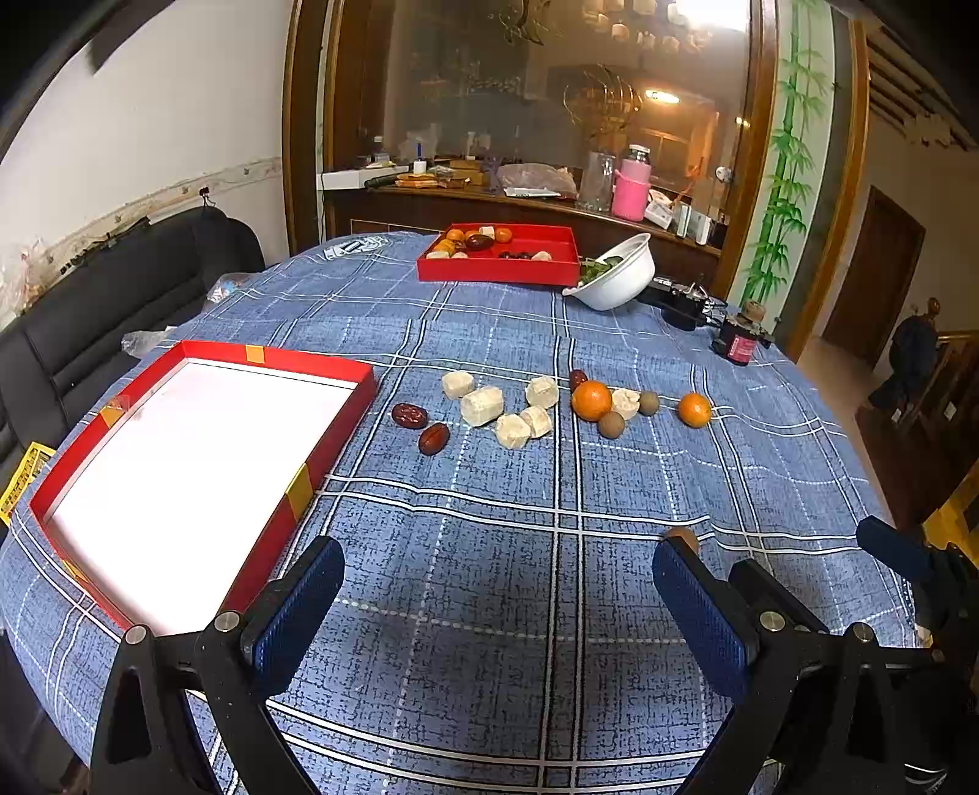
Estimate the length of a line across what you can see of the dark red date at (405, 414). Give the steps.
Actual span ≈ 2.9 cm
Edge pixels: (392, 411), (428, 421)
Span in the image = √((428 - 392)² + (421 - 411)²) = 37 px
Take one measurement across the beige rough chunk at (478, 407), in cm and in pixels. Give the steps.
Actual span ≈ 3.5 cm
Edge pixels: (461, 415), (503, 398)
Span in the image = √((503 - 461)² + (415 - 398)²) = 45 px
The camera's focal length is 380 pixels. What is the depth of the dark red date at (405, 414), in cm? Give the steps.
Distance = focal length × actual span / span in the image = 380 × 2.9 / 37 = 29.8 cm
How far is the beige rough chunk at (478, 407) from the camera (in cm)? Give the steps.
Distance = focal length × actual span / span in the image = 380 × 3.5 / 45 = 29.6 cm
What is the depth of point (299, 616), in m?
0.074
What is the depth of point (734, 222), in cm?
60.9
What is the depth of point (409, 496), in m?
0.235
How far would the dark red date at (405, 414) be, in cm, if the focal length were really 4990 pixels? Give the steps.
Distance = focal length × actual span / span in the image = 4990 × 2.9 / 37 = 391.1 cm
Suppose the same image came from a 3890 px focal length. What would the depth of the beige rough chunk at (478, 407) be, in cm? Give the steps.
Distance = focal length × actual span / span in the image = 3890 × 3.5 / 45 = 302.6 cm
